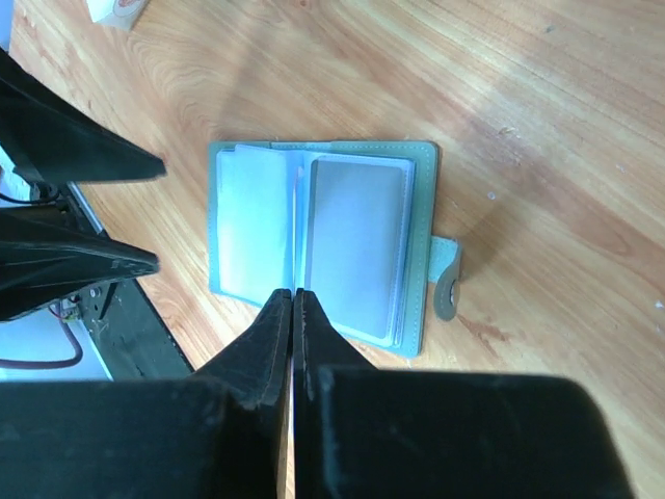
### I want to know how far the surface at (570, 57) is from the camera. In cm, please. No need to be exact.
17 centimeters

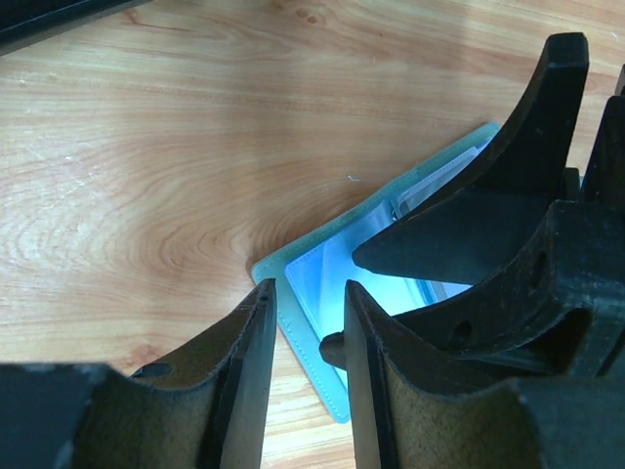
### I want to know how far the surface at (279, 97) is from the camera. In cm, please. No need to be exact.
19 centimeters

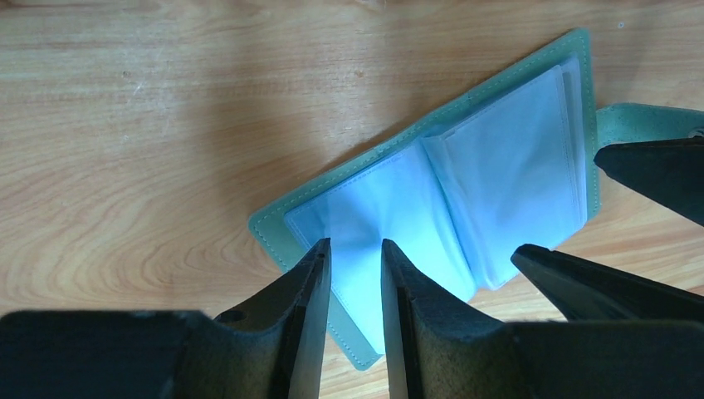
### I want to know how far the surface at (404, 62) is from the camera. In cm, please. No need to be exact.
13 centimeters

